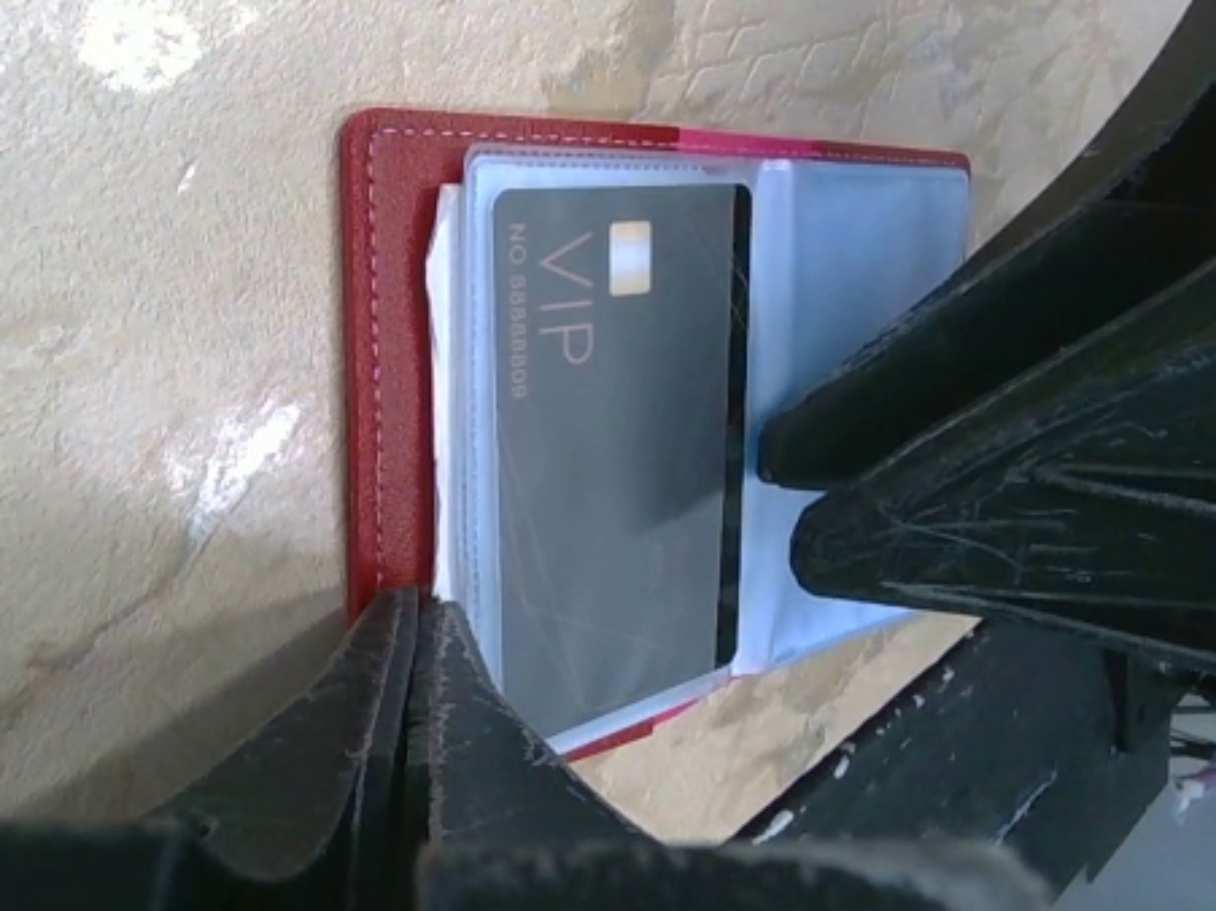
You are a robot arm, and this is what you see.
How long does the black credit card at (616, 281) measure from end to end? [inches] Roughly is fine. Roughly 3 inches at its longest.
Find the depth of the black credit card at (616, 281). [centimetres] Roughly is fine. Estimated at 16 centimetres.
